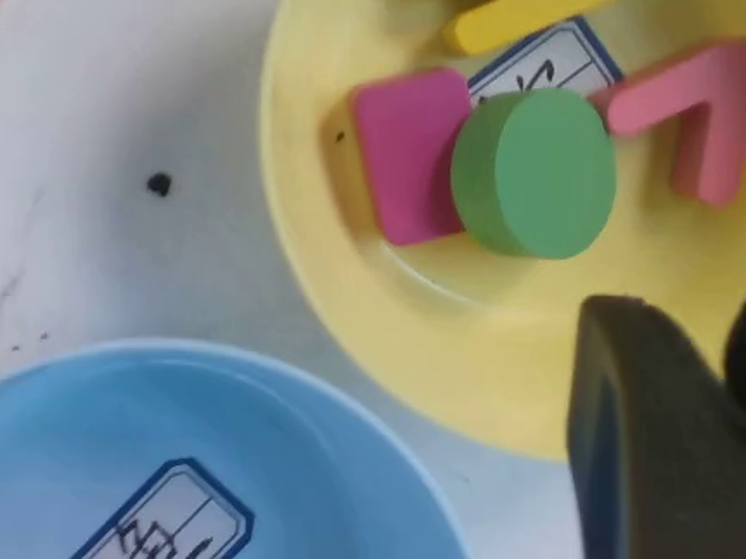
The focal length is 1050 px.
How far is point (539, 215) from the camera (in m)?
0.209
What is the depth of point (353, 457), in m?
0.214
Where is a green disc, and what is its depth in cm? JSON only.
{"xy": [532, 179], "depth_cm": 20.8}
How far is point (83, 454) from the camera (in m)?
0.230
